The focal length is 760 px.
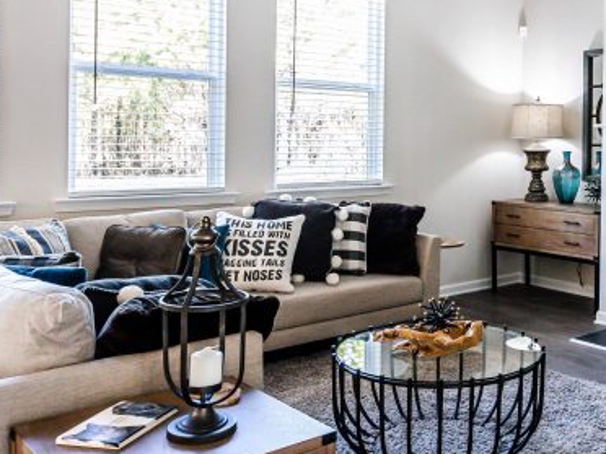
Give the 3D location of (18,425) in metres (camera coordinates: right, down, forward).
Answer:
(-0.66, 0.48, 2.14)

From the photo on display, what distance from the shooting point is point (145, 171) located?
15.5 ft

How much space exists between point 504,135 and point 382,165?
129 cm

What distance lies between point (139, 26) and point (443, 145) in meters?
2.43

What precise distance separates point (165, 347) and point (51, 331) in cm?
35

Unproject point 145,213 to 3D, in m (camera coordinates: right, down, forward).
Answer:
(-0.80, -0.09, 4.47)

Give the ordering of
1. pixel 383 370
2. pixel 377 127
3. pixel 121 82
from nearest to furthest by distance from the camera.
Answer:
pixel 383 370
pixel 121 82
pixel 377 127

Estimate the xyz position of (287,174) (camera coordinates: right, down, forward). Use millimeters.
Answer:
(-63, -361, 5261)

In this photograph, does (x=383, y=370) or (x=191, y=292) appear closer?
(x=191, y=292)

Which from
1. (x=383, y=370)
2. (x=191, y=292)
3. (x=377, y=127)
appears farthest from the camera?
(x=377, y=127)

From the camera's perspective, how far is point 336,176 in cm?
544

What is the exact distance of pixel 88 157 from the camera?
180 inches

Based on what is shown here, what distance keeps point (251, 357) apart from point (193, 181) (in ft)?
8.43

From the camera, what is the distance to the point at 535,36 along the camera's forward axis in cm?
609

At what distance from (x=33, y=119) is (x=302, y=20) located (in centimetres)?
178

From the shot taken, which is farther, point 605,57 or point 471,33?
point 471,33

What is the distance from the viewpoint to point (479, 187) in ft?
20.1

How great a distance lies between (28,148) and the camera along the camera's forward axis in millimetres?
4373

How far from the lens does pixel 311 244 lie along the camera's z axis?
4.53m

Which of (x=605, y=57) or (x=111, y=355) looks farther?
(x=605, y=57)

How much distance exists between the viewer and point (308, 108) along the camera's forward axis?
207 inches

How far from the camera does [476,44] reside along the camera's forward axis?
19.5ft

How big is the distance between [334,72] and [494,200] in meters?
1.84
